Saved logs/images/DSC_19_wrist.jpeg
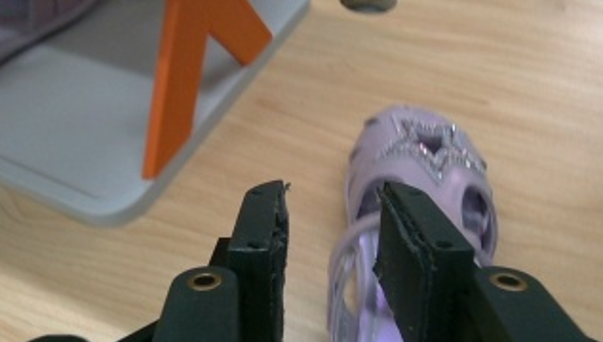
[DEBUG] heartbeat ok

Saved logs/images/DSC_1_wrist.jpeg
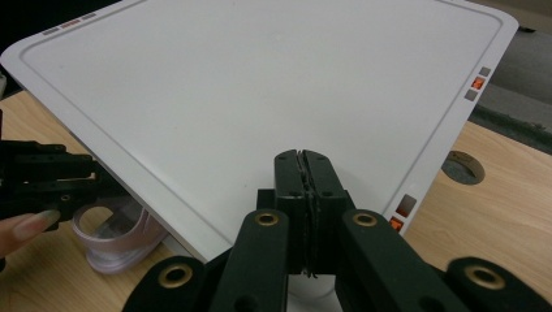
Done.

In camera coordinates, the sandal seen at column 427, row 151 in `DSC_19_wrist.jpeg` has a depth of 193 millimetres.
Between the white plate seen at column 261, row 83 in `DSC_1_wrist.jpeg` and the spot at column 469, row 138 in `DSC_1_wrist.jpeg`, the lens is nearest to the white plate seen at column 261, row 83 in `DSC_1_wrist.jpeg`.
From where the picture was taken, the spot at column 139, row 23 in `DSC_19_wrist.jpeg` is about 317 millimetres away.
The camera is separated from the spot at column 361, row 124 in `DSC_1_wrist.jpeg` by 135 millimetres.
